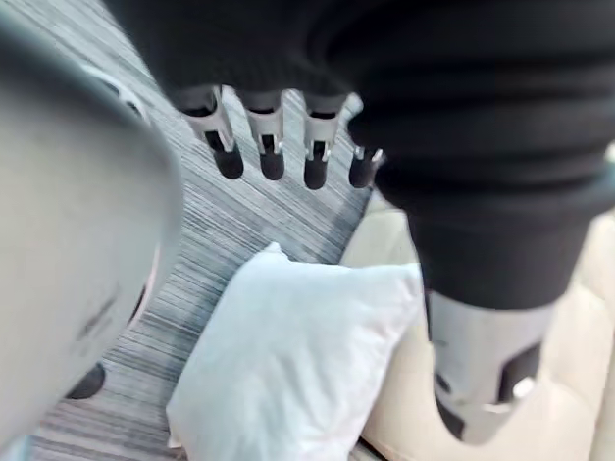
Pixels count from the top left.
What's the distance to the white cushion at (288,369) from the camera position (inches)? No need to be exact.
roughly 12in
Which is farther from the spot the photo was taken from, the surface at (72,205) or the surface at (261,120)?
the surface at (261,120)
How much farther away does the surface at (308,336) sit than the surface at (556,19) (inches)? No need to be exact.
roughly 11in
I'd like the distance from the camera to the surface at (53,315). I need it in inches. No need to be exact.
roughly 4in
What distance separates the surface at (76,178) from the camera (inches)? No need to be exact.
roughly 4in
